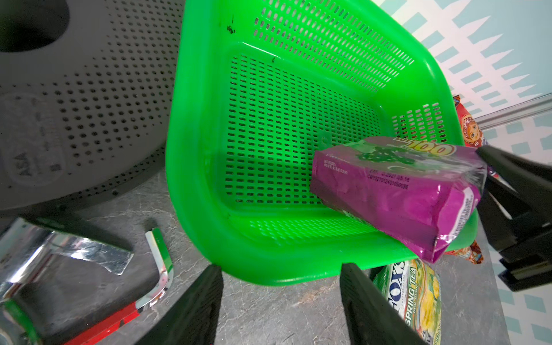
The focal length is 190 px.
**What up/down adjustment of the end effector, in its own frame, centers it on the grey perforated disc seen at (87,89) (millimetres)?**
up 76

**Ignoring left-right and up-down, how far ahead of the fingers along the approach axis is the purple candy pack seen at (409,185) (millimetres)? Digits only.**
69

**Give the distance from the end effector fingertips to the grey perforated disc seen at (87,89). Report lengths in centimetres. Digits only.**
14.2

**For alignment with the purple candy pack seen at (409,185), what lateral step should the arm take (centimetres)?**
right 10.4

